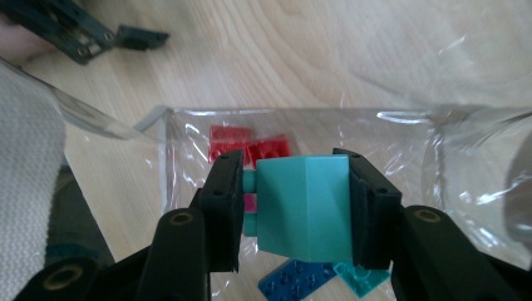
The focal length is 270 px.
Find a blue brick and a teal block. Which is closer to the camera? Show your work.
Blue brick: pixel (297, 277), depth ≈ 22.9 cm
Teal block: pixel (304, 211), depth ≈ 8.6 cm
Depths: 8.6 < 22.9
Answer: teal block
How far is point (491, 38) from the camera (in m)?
0.212
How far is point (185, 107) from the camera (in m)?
0.244
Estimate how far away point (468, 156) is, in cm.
21.7
